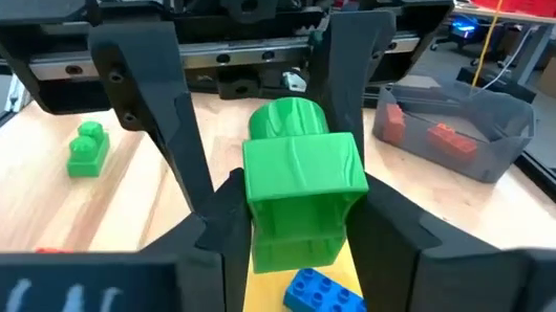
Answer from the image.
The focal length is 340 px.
(1) For a two-finger grasp, how wide is the green block located at (88, 146)?
Solution: 0.040 m
(2) How much length does the green block located at (88, 146) have?
Solution: 0.062 m
(3) Tell me how far into the scene the green block located at (88, 146) sits, measured from the camera.
Solution: 0.358 m
